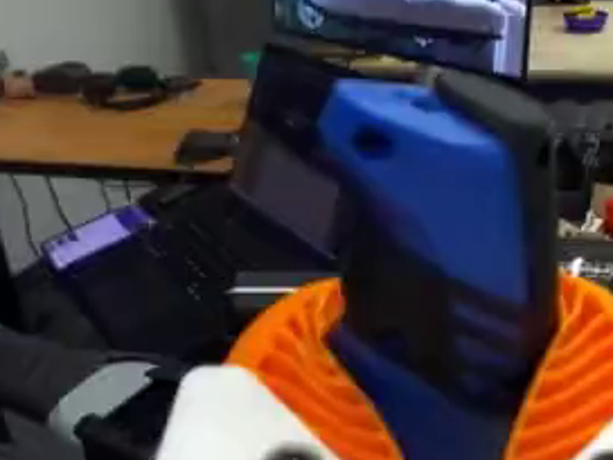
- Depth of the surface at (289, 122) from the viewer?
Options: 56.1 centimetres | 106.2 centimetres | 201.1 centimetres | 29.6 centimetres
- 106.2 centimetres
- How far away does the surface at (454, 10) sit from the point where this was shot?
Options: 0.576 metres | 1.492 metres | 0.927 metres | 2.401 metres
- 1.492 metres
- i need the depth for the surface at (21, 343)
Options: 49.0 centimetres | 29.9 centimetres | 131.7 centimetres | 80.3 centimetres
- 49.0 centimetres
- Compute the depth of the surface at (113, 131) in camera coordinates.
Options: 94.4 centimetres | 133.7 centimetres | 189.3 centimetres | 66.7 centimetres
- 189.3 centimetres
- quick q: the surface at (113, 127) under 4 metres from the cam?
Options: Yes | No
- Yes
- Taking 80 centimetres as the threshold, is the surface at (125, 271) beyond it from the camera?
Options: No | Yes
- Yes
